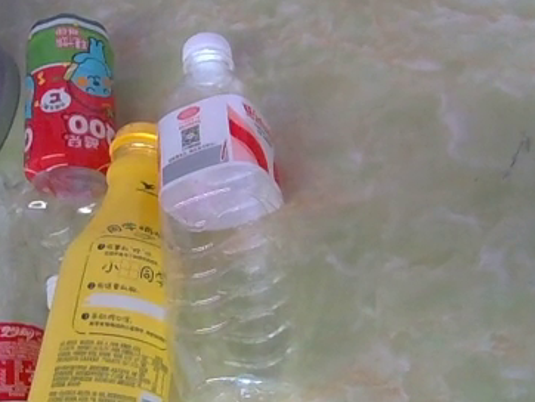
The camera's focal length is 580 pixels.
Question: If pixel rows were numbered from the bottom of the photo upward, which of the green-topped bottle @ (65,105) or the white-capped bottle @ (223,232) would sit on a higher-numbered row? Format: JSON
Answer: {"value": "the green-topped bottle"}

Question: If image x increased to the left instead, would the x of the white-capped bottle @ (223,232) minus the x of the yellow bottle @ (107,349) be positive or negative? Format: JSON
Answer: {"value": "negative"}

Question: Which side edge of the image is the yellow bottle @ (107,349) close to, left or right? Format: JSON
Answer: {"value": "left"}

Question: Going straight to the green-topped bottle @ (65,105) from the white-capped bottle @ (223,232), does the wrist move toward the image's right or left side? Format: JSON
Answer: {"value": "left"}

